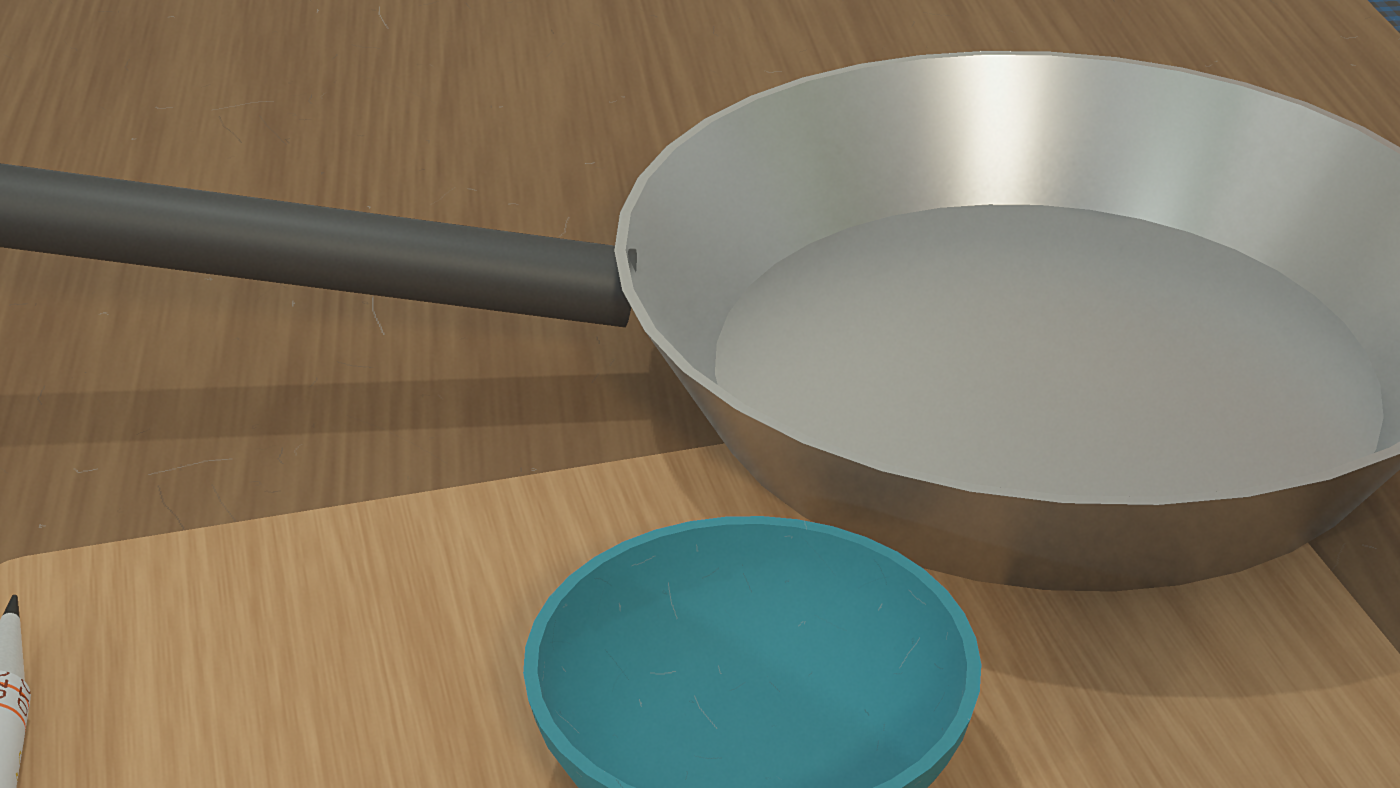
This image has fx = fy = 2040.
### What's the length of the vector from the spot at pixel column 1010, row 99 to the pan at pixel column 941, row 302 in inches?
3.4

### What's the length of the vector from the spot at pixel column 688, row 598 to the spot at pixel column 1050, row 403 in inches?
5.5

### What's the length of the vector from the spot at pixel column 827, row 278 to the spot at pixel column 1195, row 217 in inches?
4.7

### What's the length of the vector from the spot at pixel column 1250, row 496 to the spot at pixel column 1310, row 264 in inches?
6.9

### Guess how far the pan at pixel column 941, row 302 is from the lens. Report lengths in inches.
23.8

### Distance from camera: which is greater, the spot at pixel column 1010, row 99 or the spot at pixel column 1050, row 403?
spot at pixel column 1010, row 99

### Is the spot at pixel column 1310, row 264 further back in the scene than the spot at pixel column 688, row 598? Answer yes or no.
Yes

